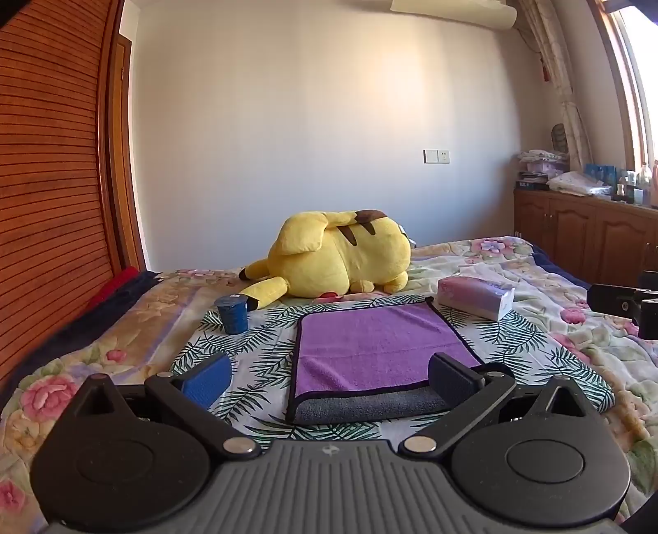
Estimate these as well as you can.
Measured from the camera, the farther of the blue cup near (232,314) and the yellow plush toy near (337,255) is the yellow plush toy.
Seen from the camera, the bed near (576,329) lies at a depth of four hundred eighty-six millimetres.
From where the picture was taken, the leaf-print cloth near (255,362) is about four hundred seventy-five millimetres away.
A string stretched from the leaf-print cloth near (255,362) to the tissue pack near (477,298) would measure four hundred thirty-one millimetres.
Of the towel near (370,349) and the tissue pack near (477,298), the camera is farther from the tissue pack.
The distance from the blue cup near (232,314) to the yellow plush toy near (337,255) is three hundred twenty-two millimetres.
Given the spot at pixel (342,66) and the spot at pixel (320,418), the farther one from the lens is the spot at pixel (342,66).
